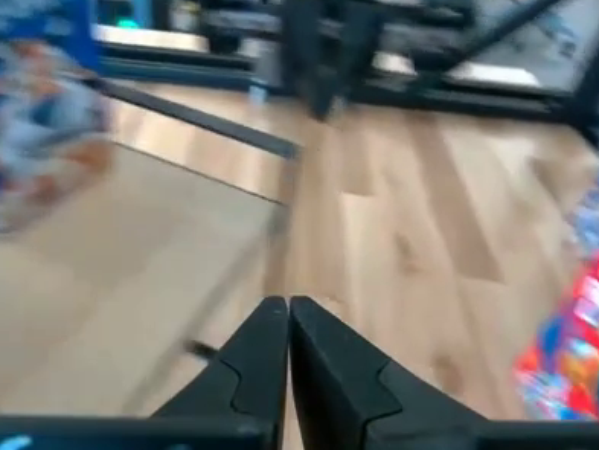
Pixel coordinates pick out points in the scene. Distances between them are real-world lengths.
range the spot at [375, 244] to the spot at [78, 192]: 11.3 inches
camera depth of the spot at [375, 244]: 17.8 inches
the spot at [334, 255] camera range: 17.0 inches
